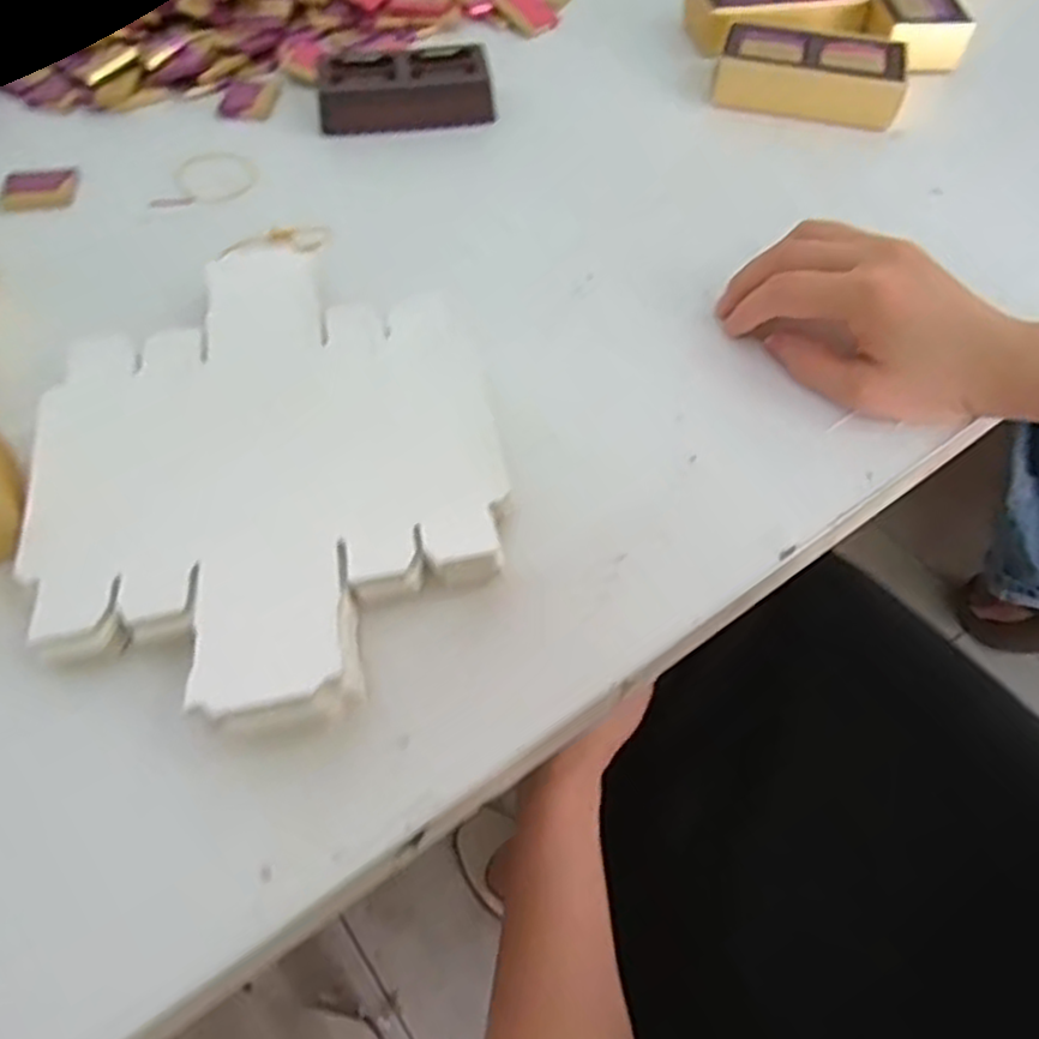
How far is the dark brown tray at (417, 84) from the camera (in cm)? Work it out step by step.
Edges: (317, 98), (491, 83)
True size: about 11.1 cm
Size in pixels = sqrt((491 - 317)^2 + (98 - 83)^2) = 175 px
Focal length: about 830 px
Depth = focal length * true size / size in pixels = 830 * 11.1 / 175 = 52.6 cm
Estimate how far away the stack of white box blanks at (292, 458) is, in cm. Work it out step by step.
Edges: (27, 486), (510, 486)
True size: about 20.3 cm
Size in pixels = 510 - 27 = 483 px
Depth = focal length * true size / size in pixels = 830 * 20.3 / 483 = 34.9 cm
